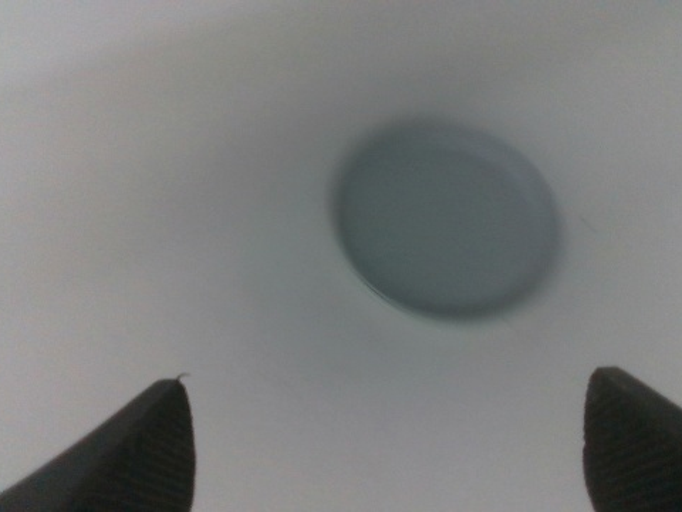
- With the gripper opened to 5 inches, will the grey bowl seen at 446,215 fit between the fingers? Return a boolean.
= False
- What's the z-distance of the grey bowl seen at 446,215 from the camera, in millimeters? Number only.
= 529
